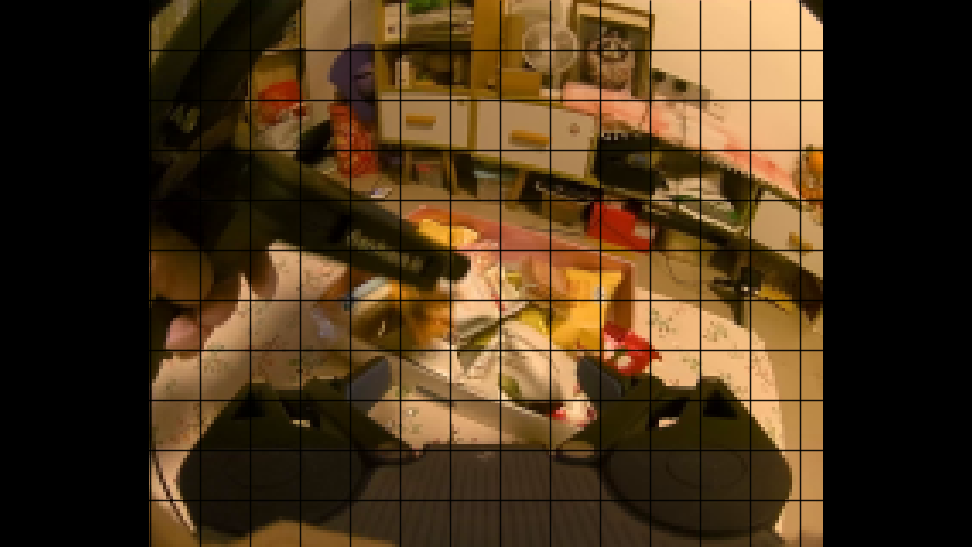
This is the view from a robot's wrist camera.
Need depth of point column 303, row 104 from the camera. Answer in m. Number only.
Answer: 1.164
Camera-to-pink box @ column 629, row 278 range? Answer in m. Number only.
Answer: 0.289
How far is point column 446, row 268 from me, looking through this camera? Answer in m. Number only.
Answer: 0.133
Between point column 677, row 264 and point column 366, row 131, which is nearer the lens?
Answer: point column 677, row 264
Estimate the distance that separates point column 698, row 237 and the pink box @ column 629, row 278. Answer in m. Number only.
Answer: 0.802
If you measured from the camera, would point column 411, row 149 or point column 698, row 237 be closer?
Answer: point column 698, row 237
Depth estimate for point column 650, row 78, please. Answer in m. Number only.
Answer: 0.785
